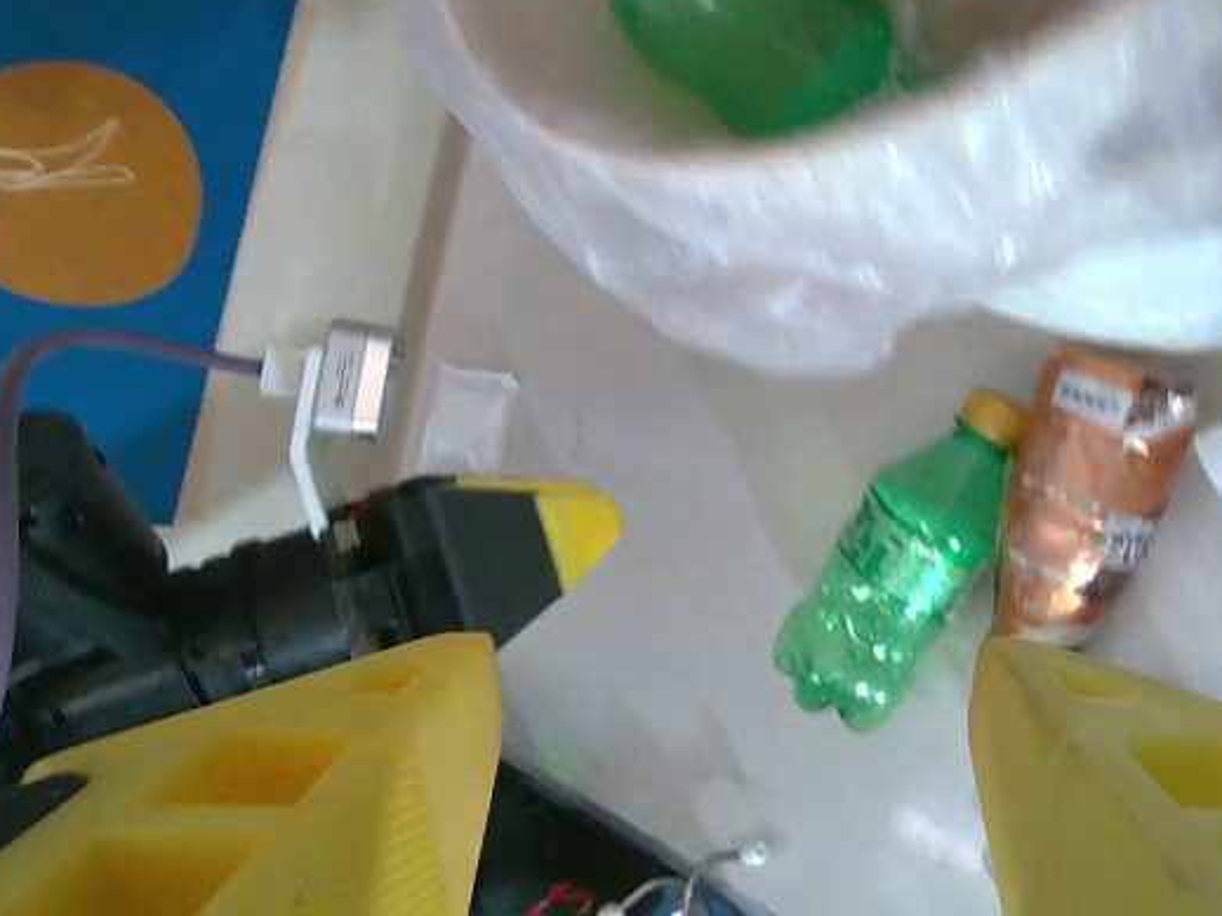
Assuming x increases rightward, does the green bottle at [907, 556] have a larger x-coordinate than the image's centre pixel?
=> Yes.
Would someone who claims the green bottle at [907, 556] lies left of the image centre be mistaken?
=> Yes.
